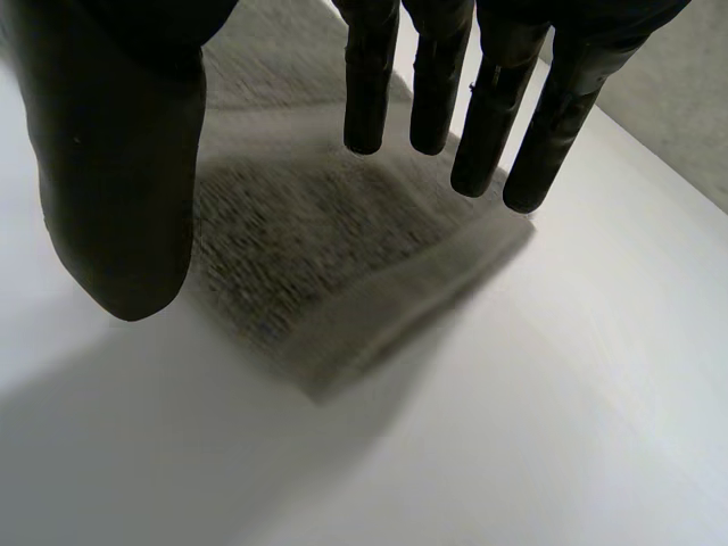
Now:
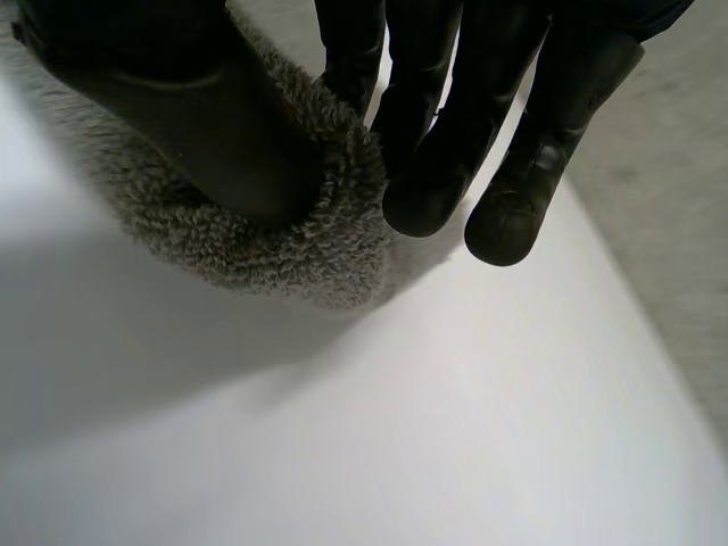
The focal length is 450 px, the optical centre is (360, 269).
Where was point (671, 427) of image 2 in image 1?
[723, 247]
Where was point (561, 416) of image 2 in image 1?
[566, 233]
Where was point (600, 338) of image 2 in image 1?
[605, 172]
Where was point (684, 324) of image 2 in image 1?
[708, 148]
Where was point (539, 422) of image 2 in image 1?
[536, 238]
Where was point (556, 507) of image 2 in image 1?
[578, 311]
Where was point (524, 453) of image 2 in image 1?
[522, 264]
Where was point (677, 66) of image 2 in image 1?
out of view
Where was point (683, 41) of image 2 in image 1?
out of view
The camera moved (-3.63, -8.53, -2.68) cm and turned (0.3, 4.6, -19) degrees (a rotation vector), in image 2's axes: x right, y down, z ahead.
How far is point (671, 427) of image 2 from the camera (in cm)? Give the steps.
Match in image 1: (723, 247)
Lens distortion: small
Without the rotation = (723, 247) rotated by (-0.3, -4.6, 19) degrees = (656, 357)
Disparity in y = 357 - 427 = -70 px
Pixels from centre = 357 - 269 = 88 px
Depth = (focal length * move down - pixels from centre * move ahead) / disparity = (450 * (-8.53) - 88 * (-2.68)) / (-70) = (-3838.5 - (-235.84)) / (-70) = -3602.66 / (-70) = 51.5 cm
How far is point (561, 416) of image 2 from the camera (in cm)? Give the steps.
Match in image 1: (566, 233)
Lens distortion: small
Without the rotation = (566, 233) rotated by (-0.3, -4.6, 19) degrees = (524, 297)
Disparity in y = 297 - 416 = -119 px
Pixels from centre = 297 - 269 = 28 px
Depth = (focal length * move down - pixels from centre * move ahead) / disparity = (450 * (-8.53) - 28 * (-2.68)) / (-119) = (-3838.5 - (-75.04)) / (-119) = -3763.46 / (-119) = 31.6 cm
